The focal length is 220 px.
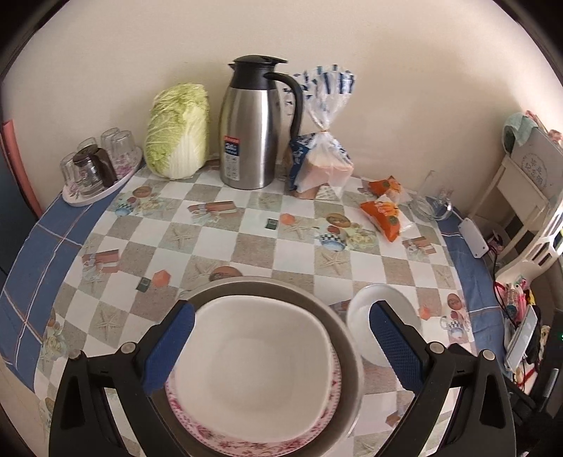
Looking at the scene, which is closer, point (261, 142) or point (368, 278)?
point (368, 278)

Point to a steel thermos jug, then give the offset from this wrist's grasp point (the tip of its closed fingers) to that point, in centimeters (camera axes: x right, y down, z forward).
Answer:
(252, 127), offset (-5.2, -24.6, 22.4)

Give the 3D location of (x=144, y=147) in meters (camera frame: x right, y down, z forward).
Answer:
(-0.284, -0.197, 0.354)

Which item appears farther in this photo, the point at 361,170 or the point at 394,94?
the point at 361,170

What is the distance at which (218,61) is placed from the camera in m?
0.35

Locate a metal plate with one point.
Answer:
(338, 316)

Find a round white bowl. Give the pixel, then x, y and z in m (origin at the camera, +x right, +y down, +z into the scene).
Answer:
[405,309], at (0.177, 0.097, 0.260)

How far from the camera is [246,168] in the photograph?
0.41 meters

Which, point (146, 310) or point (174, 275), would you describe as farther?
point (174, 275)

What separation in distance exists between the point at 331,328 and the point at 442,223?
492 millimetres

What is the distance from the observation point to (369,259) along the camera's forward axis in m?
0.37

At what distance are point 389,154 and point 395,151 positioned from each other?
0.064ft

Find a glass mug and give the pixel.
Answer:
(431, 204)

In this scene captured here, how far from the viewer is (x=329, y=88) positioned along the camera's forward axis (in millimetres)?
295

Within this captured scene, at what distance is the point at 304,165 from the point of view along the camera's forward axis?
1.249 ft

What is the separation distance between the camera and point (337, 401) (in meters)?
0.17

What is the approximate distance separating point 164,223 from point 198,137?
0.18m

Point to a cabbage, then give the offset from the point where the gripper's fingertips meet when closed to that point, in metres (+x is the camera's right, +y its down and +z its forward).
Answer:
(178, 132), offset (-0.192, -0.240, 0.204)

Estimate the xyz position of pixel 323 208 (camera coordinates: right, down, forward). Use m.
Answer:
(0.089, -0.069, 0.437)

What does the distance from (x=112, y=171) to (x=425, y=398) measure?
0.59 meters

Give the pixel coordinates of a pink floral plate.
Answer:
[246, 445]

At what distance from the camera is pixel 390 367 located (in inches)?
9.70

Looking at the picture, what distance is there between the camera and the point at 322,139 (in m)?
0.37
